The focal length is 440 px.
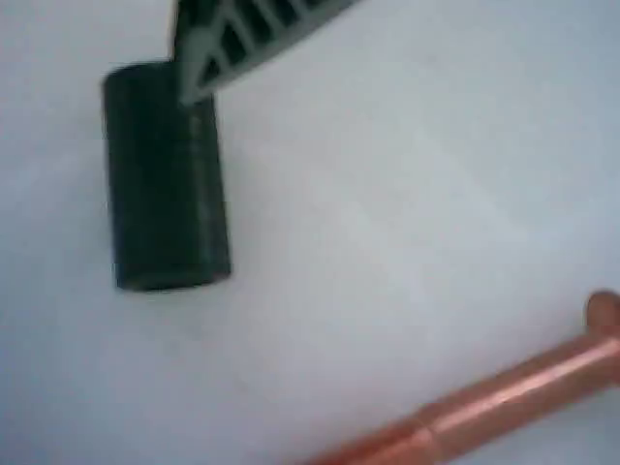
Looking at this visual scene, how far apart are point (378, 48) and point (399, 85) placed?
1.9 centimetres

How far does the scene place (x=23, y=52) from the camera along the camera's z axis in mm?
192

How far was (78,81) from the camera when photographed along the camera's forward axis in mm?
194

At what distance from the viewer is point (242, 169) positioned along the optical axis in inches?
7.77

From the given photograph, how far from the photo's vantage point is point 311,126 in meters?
0.199

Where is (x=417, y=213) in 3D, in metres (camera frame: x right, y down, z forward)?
(0.051, -0.005, 0.199)

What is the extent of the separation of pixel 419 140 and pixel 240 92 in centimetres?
8.3

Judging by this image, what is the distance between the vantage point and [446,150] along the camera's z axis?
19.5cm

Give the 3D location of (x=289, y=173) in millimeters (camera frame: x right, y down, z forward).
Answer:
(-7, -23, 199)

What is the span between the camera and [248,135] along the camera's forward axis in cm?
19.7

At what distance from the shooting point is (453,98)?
195 mm

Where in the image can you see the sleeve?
(166, 173)

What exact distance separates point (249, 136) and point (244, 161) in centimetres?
1.1

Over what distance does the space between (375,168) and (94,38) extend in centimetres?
13.5

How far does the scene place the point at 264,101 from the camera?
19.6 cm
